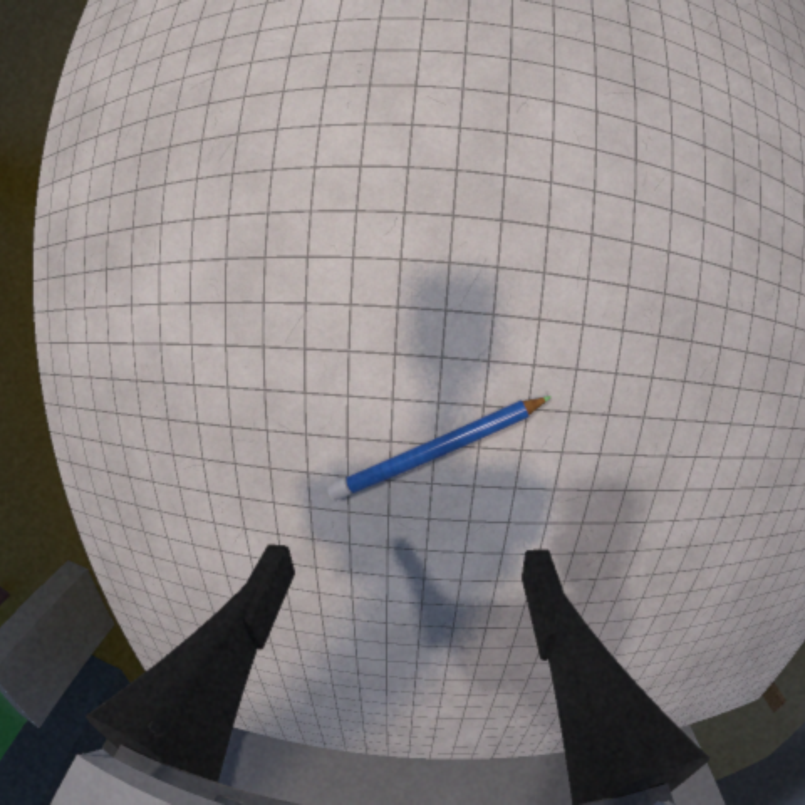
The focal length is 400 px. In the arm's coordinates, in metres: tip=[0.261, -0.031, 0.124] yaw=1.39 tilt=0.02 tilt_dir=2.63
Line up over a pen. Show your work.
Pen: at (435, 448)
Where the gripper would land: (416, 459)
Offset right in the image ~ 0.008 m
Offset up in the image ~ 0.005 m
Image right, in the arm's axes = (cos(yaw), sin(yaw)) = (cos(1.39), sin(1.39)) = (0.180, 0.984)
Image up, in the arm's axes = (-sin(yaw), cos(yaw)) = (-0.984, 0.180)
Move = offset right * image right + offset up * image up = 0.008 * (0.180, 0.984) + 0.005 * (-0.984, 0.180) = (-0.003, 0.009) m
Goal = tip + move = (0.261, -0.031) + (-0.003, 0.009) = (0.258, -0.022) m
Length of the move = sqrt((-0.003)**2 + 0.009**2) = 0.009 m
Lined up before moving (within 0.02 m)? 0.009 < 0.02, so yes
